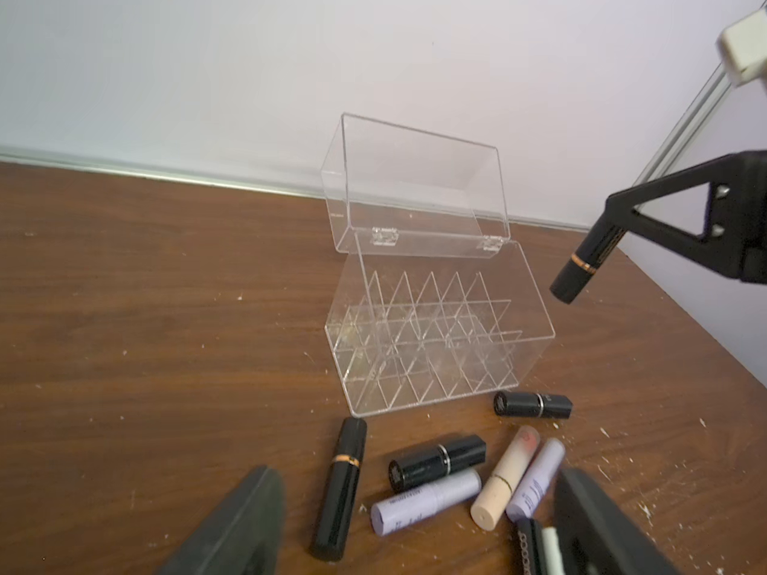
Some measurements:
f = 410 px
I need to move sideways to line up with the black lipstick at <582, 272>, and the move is 12 centimetres right.
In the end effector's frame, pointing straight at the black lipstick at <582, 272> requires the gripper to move down.
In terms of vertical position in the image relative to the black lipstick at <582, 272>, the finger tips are further down.
